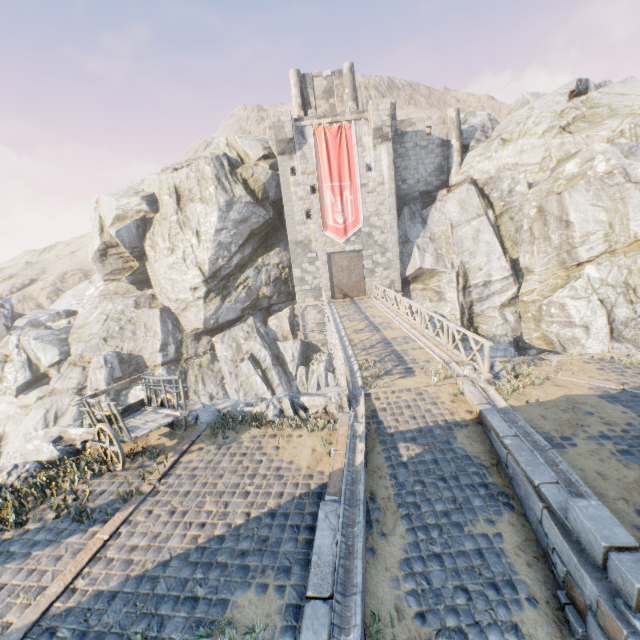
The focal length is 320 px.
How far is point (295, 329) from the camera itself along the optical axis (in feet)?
94.0

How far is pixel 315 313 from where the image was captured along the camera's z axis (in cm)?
2780

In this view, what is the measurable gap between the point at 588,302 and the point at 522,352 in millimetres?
5126

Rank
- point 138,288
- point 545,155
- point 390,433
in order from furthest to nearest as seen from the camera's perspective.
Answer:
point 138,288, point 545,155, point 390,433

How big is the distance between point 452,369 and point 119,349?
26.6 meters

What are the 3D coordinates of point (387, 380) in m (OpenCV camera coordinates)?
(2.21, 1.99, 10.50)

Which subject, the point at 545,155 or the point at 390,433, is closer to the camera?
the point at 390,433

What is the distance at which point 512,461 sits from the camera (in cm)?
638

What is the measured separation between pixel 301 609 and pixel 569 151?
30.7 m

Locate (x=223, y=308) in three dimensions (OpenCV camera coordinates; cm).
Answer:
(-812, -97, 2692)

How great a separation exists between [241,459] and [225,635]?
3586mm

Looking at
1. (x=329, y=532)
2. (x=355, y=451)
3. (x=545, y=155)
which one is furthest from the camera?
(x=545, y=155)

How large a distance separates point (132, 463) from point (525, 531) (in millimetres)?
8529

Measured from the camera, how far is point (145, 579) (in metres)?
4.86

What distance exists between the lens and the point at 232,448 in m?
7.95

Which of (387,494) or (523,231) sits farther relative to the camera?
(523,231)

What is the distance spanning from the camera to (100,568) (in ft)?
16.9

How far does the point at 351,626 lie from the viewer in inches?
154

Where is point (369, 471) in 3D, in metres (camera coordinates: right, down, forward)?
(1.12, 3.44, 7.27)

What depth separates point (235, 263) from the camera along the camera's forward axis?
87.7ft

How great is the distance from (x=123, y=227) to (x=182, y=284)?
7.57m

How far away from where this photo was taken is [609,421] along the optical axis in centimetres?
727

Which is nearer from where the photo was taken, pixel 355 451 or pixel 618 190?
pixel 355 451
